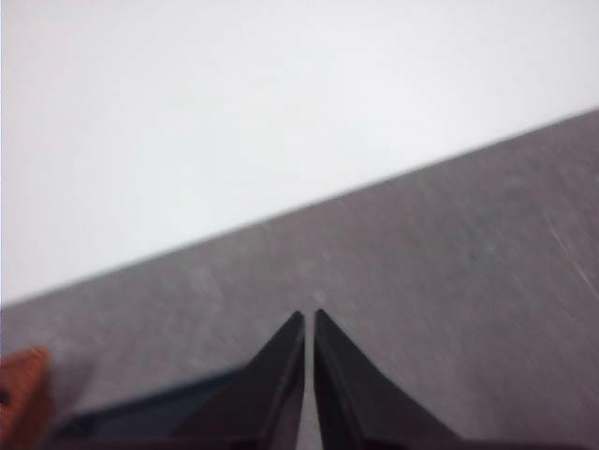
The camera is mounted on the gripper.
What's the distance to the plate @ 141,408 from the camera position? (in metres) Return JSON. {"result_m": 0.447}
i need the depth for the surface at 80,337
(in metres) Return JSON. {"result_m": 0.620}
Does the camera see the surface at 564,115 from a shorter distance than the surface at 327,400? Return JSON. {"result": false}
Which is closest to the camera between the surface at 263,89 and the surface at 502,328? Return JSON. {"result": "surface at 502,328"}
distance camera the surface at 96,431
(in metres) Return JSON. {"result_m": 0.441}
